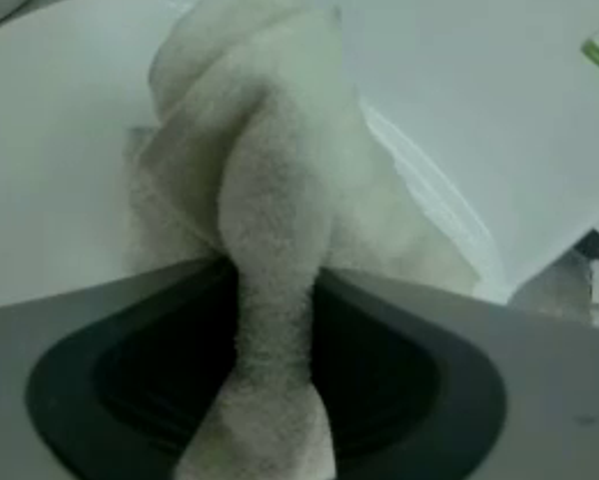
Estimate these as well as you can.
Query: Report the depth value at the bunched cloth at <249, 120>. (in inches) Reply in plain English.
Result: From where the picture was taken, the bunched cloth at <249, 120> is about 3.8 in away.
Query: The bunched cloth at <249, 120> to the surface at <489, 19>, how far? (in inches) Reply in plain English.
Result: The bunched cloth at <249, 120> and the surface at <489, 19> are 6.4 in apart.
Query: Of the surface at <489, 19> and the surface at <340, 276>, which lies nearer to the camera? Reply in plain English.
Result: Of the surface at <489, 19> and the surface at <340, 276>, the one in front from the camera's view is the surface at <340, 276>.
